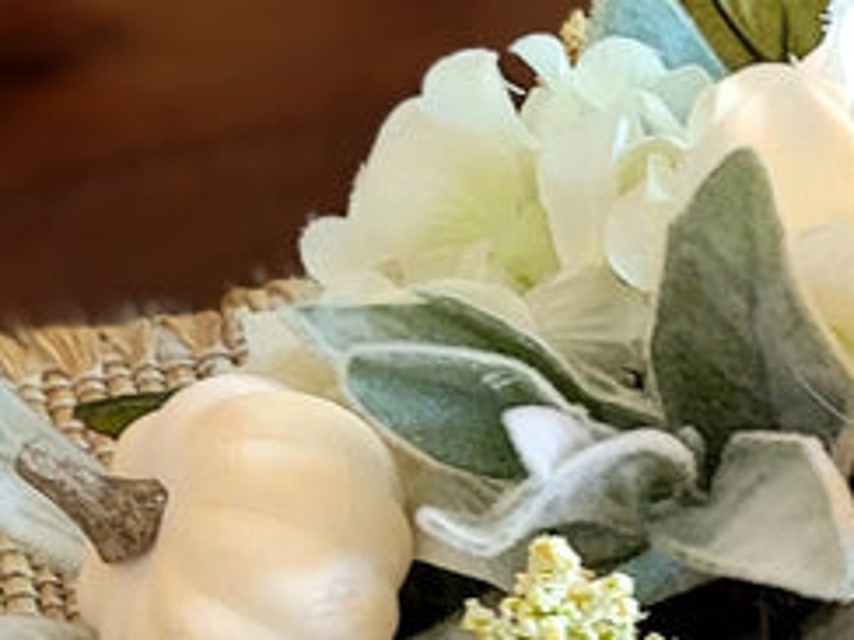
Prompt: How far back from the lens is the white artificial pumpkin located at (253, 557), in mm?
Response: The camera is 652 millimetres from the white artificial pumpkin located at (253, 557).

